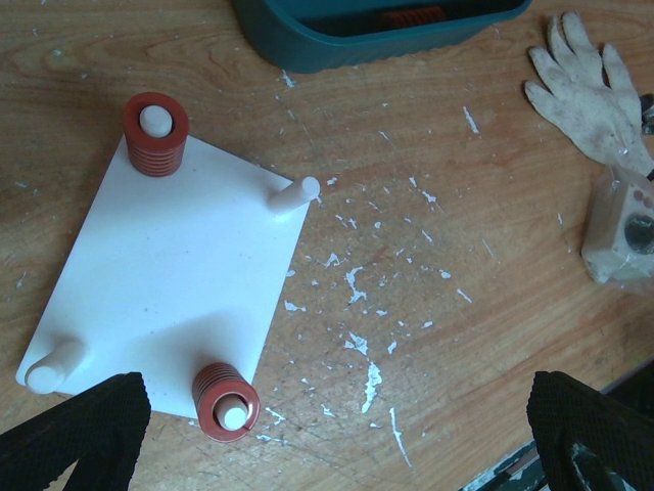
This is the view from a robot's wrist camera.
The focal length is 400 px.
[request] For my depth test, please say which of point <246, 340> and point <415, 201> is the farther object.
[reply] Point <415, 201>.
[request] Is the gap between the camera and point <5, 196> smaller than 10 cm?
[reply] No.
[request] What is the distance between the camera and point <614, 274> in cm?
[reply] About 40 cm.
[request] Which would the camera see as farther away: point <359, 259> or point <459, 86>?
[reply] Point <459, 86>.
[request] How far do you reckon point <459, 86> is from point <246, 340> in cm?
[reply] About 29 cm.
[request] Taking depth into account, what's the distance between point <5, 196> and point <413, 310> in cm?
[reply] About 28 cm.
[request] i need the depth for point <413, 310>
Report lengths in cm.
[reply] About 32 cm.
